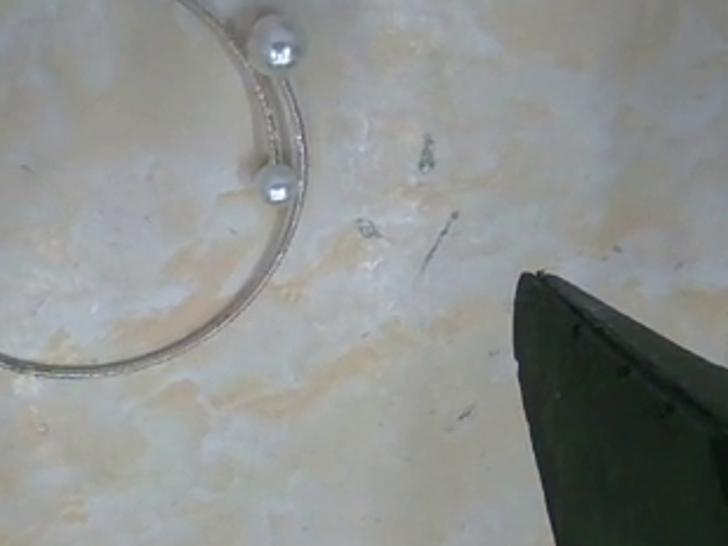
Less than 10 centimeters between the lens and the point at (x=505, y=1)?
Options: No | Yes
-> No
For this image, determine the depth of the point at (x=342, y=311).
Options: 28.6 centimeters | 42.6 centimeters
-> 28.6 centimeters
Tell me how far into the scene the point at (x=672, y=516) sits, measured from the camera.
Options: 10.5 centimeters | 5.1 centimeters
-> 10.5 centimeters
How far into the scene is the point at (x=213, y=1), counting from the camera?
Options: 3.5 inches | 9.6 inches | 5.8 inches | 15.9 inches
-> 9.6 inches
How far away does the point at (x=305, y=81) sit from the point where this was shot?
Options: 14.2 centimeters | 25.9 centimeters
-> 25.9 centimeters
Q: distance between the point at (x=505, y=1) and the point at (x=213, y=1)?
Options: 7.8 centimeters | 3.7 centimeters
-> 7.8 centimeters
